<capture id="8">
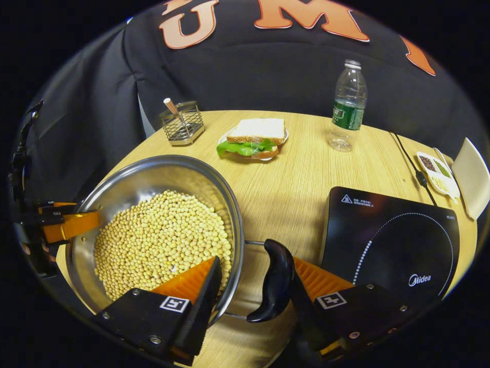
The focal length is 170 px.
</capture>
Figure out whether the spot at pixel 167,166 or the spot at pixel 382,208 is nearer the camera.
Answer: Of the spot at pixel 167,166 and the spot at pixel 382,208, the one nearer the lens is the spot at pixel 382,208.
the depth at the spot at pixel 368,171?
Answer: The distance from the camera to the spot at pixel 368,171 is 24.0 cm.
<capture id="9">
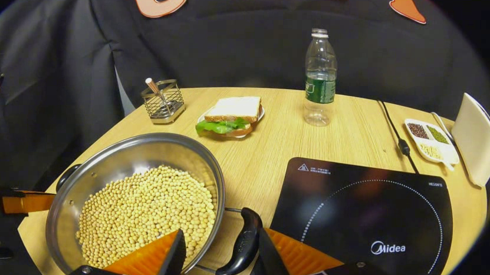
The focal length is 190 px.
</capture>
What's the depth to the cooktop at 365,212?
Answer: From where the picture was taken, the cooktop at 365,212 is about 16.4 cm away.
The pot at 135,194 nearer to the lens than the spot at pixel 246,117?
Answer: Yes
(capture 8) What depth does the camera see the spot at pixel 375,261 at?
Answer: The photo places the spot at pixel 375,261 at a depth of 10.2 cm.
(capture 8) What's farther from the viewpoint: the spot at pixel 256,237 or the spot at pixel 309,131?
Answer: Between the spot at pixel 256,237 and the spot at pixel 309,131, the one lying at greater depth is the spot at pixel 309,131.
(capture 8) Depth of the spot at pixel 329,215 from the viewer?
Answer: The depth at the spot at pixel 329,215 is 14.9 cm.
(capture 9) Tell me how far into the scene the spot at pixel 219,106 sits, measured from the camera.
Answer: From the look of it, the spot at pixel 219,106 is 43.1 cm from the camera.
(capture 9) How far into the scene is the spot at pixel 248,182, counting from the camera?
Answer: The photo places the spot at pixel 248,182 at a depth of 27.8 cm.
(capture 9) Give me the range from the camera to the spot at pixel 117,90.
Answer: Seen from the camera, the spot at pixel 117,90 lies at a depth of 73.0 cm.
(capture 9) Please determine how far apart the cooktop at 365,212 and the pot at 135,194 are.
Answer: In the real scene, the cooktop at 365,212 and the pot at 135,194 are separated by 28.8 cm, point to point.
